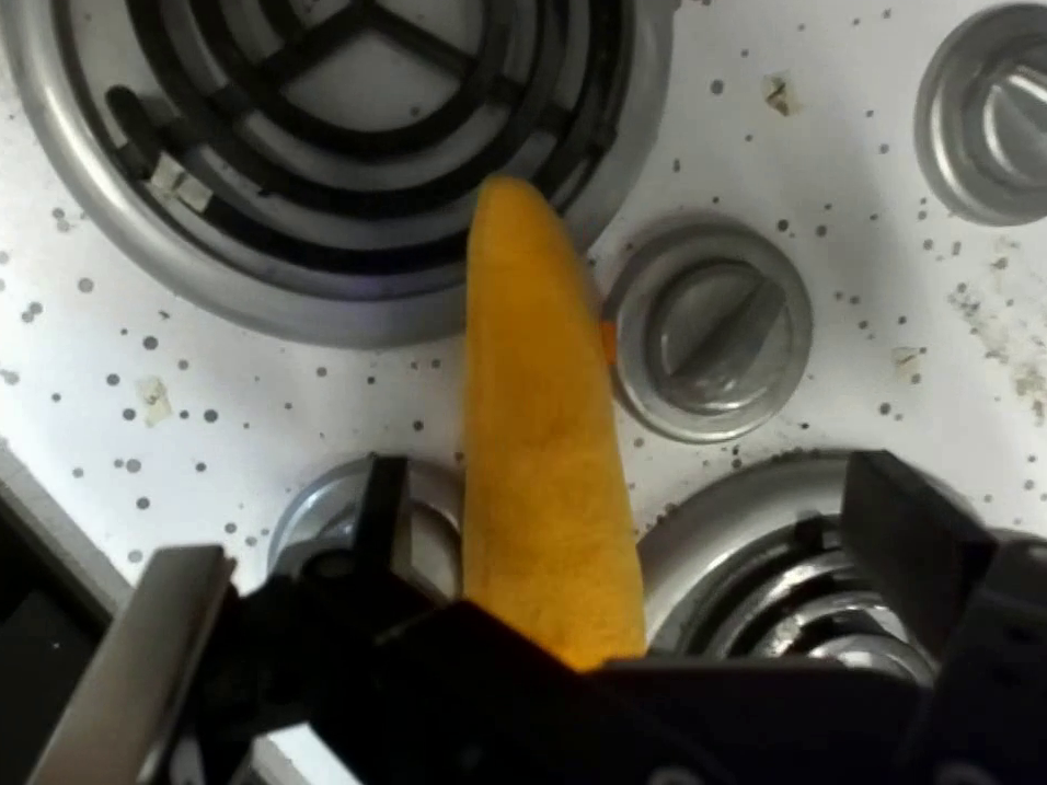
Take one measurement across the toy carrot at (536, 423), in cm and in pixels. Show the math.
Real size ~ 3.1 cm
Opposite edges: (463, 428), (615, 419)
Size in pixels = sqrt((615 - 463)**2 + (428 - 419)**2) = 152 px
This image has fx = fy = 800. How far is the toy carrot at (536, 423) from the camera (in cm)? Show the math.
Depth = focal length * real size / size in pixels = 800 * 3.1 / 152 = 16.3 cm
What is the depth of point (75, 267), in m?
0.166
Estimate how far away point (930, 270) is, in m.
0.211
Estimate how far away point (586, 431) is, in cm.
15.6
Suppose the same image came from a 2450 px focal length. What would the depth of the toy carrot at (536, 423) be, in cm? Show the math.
Depth = focal length * real size / size in pixels = 2450 * 3.1 / 152 = 50.0 cm
